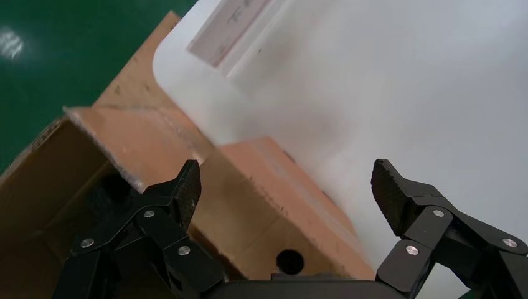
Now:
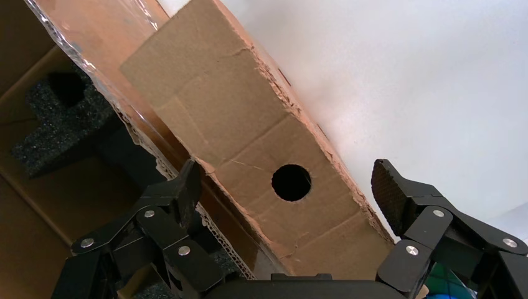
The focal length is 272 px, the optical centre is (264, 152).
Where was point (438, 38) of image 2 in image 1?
[410, 106]
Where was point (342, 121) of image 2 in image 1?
[343, 184]
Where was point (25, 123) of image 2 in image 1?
[83, 219]
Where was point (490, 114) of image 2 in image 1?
[476, 161]
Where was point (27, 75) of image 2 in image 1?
[88, 183]
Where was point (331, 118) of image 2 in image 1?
[334, 183]
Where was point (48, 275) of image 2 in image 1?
out of view
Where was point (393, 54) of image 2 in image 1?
[376, 124]
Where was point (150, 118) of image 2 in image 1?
hidden
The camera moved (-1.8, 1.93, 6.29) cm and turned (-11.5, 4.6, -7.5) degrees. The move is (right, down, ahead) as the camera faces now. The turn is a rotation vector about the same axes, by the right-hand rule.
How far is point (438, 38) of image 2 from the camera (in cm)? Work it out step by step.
Match in image 1: (410, 106)
Lens distortion: small
Corrected for the turn = (410, 106) rotated by (11.5, -4.6, 7.5) degrees = (397, 69)
Disparity in x = 397 - 438 = -41 px
Pixels from centre = 397 - 264 = 133 px
Depth = (focal length × move right - pixels from centre × move ahead) / disparity = (272 × (-1.8) - 133 × 6.29) / (-41) = (-489.6 - 836.57) / (-41) = -1326.17 / (-41) = 32.3 cm
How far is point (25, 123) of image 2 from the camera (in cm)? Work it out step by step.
Match in image 1: (83, 219)
Lens distortion: small
Corrected for the turn = (83, 219) rotated by (11.5, -4.6, 7.5) degrees = (50, 139)
Disparity in x = 50 - 25 = 25 px
Pixels from centre = 50 - 264 = -214 px
Depth = (focal length × move right - pixels from centre × move ahead) / disparity = (272 × (-1.8) - (-214) × 6.29) / 25 = (-489.6 - (-1346.06)) / 25 = 856.46 / 25 = 34.3 cm
